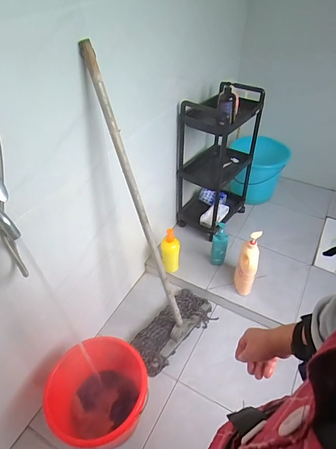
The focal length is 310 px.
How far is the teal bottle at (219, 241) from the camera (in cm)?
136.5
